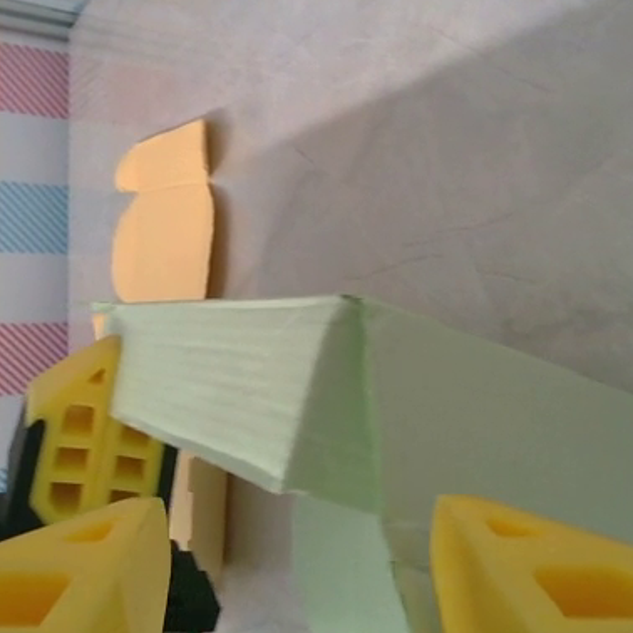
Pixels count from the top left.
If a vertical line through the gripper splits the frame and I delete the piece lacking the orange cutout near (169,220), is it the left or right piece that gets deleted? Right
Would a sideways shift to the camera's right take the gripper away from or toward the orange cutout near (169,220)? Away from
